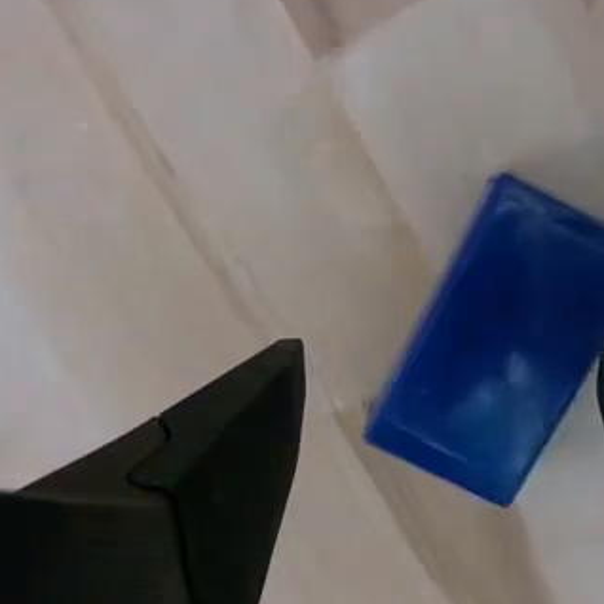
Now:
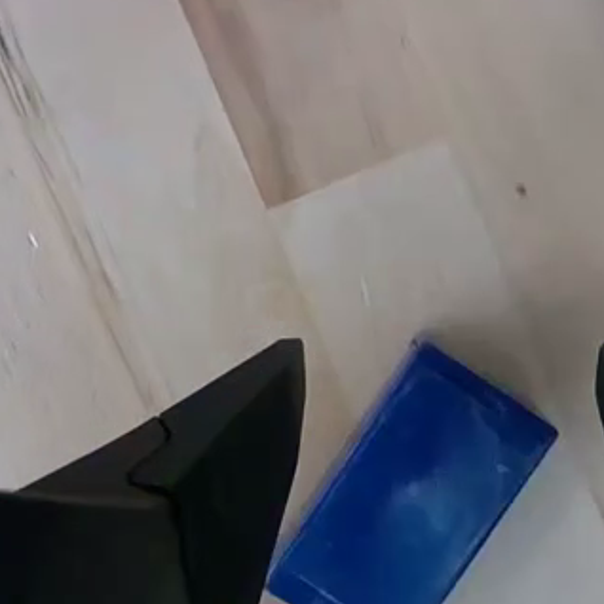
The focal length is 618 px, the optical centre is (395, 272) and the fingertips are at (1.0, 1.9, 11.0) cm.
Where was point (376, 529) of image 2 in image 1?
[468, 376]
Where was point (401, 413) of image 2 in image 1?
[482, 258]
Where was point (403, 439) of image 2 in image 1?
[486, 287]
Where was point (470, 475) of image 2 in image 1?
[562, 310]
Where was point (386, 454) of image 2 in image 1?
[470, 303]
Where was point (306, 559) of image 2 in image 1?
[404, 405]
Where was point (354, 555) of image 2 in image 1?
[450, 402]
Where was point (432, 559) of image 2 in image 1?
[522, 412]
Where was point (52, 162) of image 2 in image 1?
[87, 42]
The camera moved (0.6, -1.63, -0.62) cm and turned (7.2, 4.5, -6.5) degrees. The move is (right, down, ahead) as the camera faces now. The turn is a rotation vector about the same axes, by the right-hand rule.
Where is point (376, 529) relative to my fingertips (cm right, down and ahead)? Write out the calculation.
In image 1: (468, 376)
Lens distortion: small
With the camera's turn undone = (468, 376) rotated by (-7.2, -4.5, 6.5) degrees = (404, 462)
Shift in y = 462 − 529 = -67 px
Pixels from centre = 462 − 272 = 190 px
Depth = (focal length × move down − pixels from centre × move ahead) / shift = (618 × (-1.63) − 190 × (-0.62)) / (-67) = (-1007.34 − (-117.8)) / (-67) = -889.54 / (-67) = 13.3 cm
Right of the camera = (x − centre x) × depth / focal length = (376 − 395) × 13.3 / 618 = -0.4 cm
Down from the camera = (y − centre y) × depth / focal length = (529 − 272) × 13.3 / 618 = 5.5 cm
From the fingertips = (right, down, depth) − fingertips = (-0.4, 5.5, 13.3) − (1.0, 1.9, 11.0) = (-1.4, 3.6, 2.3) cm
If I closed now, would that point be between the fingertips? no
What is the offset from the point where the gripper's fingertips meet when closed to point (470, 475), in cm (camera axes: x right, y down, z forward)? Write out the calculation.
In image 1: (562, 310)
Lens distortion: small
With the camera's turn undone = (562, 310) rotated by (-7.2, -4.5, 6.5) degrees = (504, 404)
Shift in y = 404 − 475 = -71 px
Pixels from centre = 404 − 272 = 132 px
Depth = (focal length × move down − pixels from centre × move ahead) / shift = (618 × (-1.63) − 132 × (-0.62)) / (-71) = (-1007.34 − (-81.84)) / (-71) = -925.5 / (-71) = 13.0 cm
Right of the camera = (x − centre x) × depth / focal length = (470 − 395) × 13.0 / 618 = 1.6 cm
Down from the camera = (y − centre y) × depth / focal length = (475 − 272) × 13.0 / 618 = 4.3 cm
From the fingertips = (right, down, depth) − fingertips = (1.6, 4.3, 13.0) − (1.0, 1.9, 11.0) = (0.6, 2.4, 2.0) cm
If I closed now, would that point be between the fingertips? no
